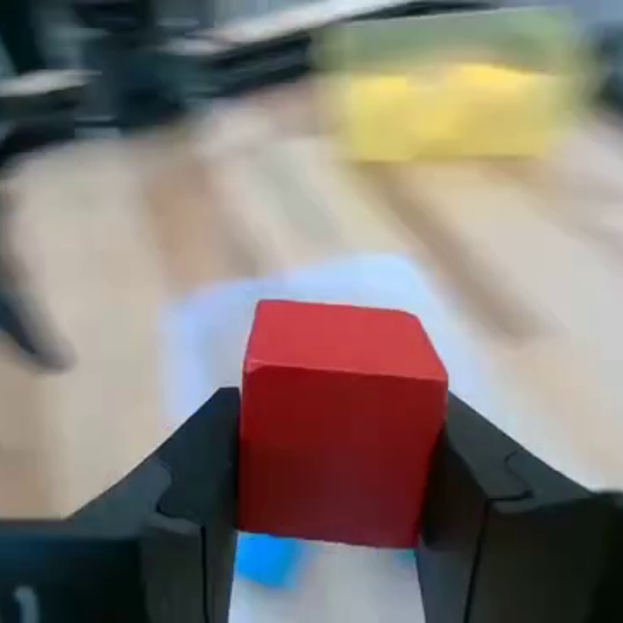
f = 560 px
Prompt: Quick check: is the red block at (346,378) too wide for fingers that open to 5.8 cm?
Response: No

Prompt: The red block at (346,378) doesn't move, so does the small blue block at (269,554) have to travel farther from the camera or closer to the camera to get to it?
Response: closer

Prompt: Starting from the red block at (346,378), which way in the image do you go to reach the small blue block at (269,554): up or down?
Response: down

